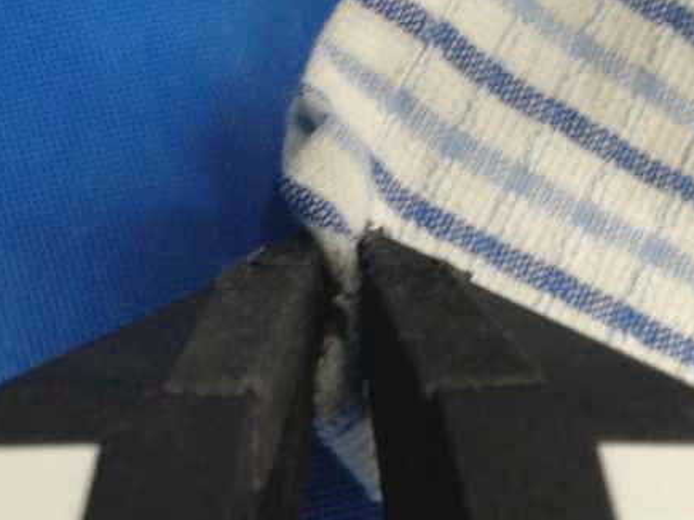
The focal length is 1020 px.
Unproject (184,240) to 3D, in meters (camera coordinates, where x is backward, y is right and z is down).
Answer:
(-0.169, -0.027, -0.003)

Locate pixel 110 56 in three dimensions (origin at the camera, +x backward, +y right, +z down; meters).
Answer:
(-0.178, -0.042, -0.036)

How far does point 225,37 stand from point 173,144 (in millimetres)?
22

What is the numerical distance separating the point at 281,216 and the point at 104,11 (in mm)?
50

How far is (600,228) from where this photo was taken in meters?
0.179

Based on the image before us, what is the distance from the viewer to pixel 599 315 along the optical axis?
0.177 metres

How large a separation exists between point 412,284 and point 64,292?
0.071 meters

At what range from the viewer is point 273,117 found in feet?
0.578

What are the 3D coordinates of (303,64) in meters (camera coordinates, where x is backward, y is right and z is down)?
(-0.179, -0.008, -0.035)

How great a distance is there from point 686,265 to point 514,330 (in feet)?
0.305

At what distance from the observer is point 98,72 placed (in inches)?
6.96

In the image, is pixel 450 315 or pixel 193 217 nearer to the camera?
pixel 450 315

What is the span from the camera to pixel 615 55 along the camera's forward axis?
0.183m

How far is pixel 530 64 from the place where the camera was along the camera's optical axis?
181mm

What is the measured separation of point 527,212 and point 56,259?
81mm

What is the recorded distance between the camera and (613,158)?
0.595 feet

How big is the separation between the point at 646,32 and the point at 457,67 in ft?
0.119

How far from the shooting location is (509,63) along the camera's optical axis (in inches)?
7.08

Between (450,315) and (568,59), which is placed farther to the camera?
(568,59)

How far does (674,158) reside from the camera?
182 millimetres
